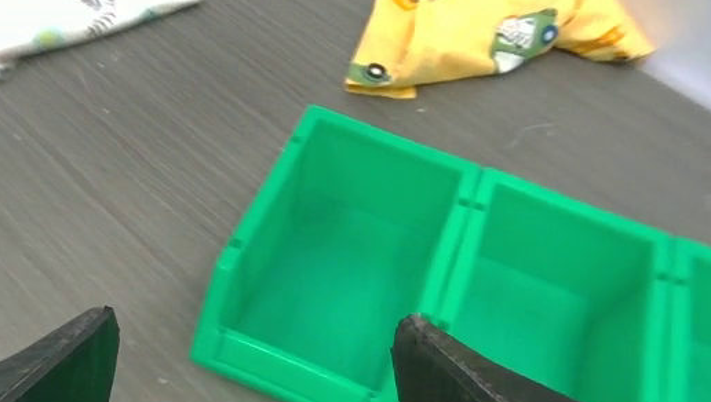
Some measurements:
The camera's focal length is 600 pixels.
- depth to the green bin @ (x=335, y=377): 0.330m.
- the spot at pixel (x=664, y=3) z-depth: 0.621m.
- the spot at pixel (x=626, y=172) depth beyond the spot at pixel (x=270, y=353): 0.209m.
- the spot at pixel (x=208, y=26) depth from viewpoint: 0.560m.
